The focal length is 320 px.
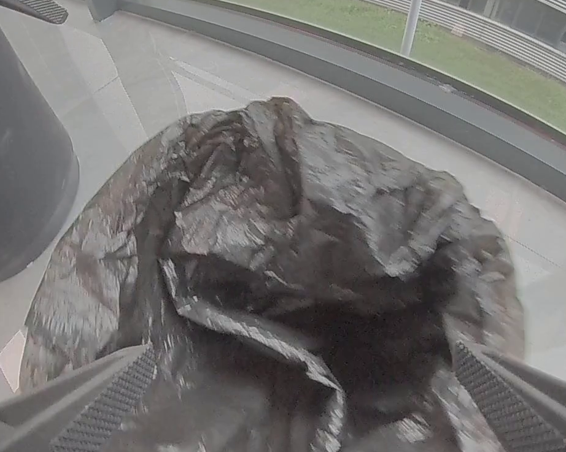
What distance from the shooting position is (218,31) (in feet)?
2.069

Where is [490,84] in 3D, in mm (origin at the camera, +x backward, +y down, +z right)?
(-434, -229, 345)

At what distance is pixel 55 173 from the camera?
0.406 m

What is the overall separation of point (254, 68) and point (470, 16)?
408 mm

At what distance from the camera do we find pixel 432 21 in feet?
1.368

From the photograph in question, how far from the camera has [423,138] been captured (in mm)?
480

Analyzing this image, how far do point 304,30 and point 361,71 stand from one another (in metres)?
0.177

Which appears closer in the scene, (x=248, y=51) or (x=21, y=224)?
(x=21, y=224)

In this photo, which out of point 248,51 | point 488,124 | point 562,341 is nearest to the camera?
point 562,341

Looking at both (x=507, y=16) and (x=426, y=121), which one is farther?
(x=426, y=121)

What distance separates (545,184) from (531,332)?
239mm

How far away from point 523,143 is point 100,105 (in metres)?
0.781

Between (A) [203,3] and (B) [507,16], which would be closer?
(B) [507,16]

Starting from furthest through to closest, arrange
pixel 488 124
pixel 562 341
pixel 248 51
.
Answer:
pixel 248 51, pixel 488 124, pixel 562 341

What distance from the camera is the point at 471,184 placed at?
43.5 centimetres

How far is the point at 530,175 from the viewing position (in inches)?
16.44

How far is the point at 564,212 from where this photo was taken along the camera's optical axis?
1.295 feet

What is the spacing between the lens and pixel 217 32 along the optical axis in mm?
633

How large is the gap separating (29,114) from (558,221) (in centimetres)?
77.4

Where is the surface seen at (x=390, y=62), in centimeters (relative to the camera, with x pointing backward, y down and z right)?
(-50.9, -29.2, 19.3)

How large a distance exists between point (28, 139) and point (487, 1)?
667 mm

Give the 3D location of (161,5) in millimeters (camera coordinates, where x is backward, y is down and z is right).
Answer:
(-701, -579, -333)

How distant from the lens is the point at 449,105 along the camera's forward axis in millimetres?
450
